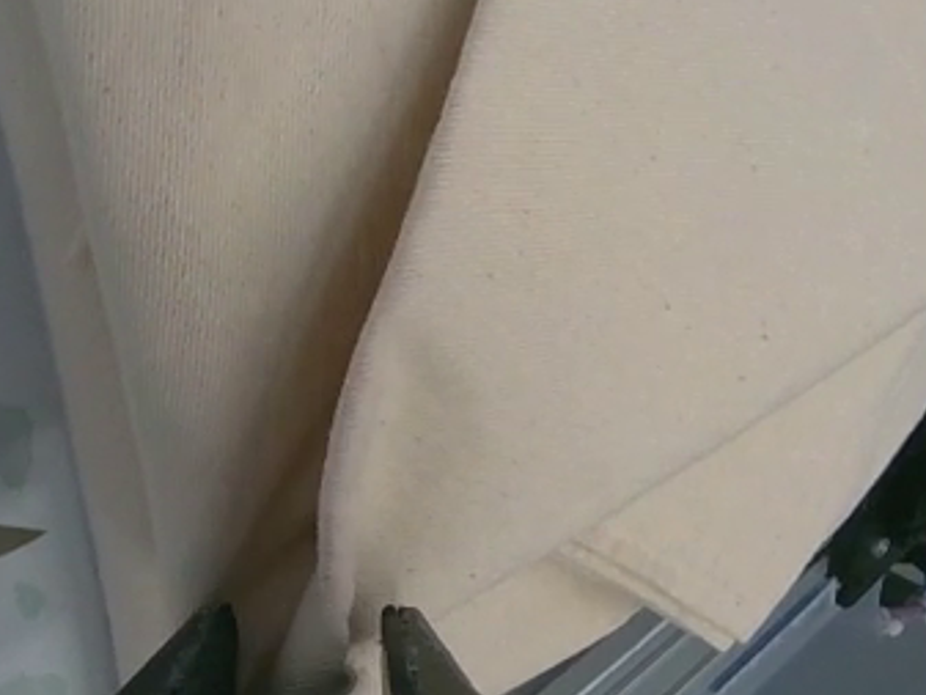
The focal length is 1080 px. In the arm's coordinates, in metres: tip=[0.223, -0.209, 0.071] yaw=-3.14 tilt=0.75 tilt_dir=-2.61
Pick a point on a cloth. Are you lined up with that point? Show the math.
Cloth: at (526, 155)
Where the gripper would land, going straight down: (258, 574)
Offset right in the image ≈ 0.048 m
Offset up in the image ≈ 0.055 m
Image right, in the arm's axes = (cos(yaw), sin(yaw)) = (cos(-3.14), sin(-3.14)) = (-1.000, -0.002)
Image up, in the arm's axes = (-sin(yaw), cos(yaw)) = (0.002, -1.000)
Move = offset right × image right + offset up × image up = 0.048 × (-1.000, -0.002) + 0.055 × (0.002, -1.000) = (-0.048, -0.055) m
New position = tip + move = (0.223, -0.209) + (-0.048, -0.055) = (0.175, -0.264) m
Length of the move = √((-0.048)² + (-0.055)²) = 0.073 m
Lined up (within 0.02 m)? 0.073 ≥ 0.02, so no
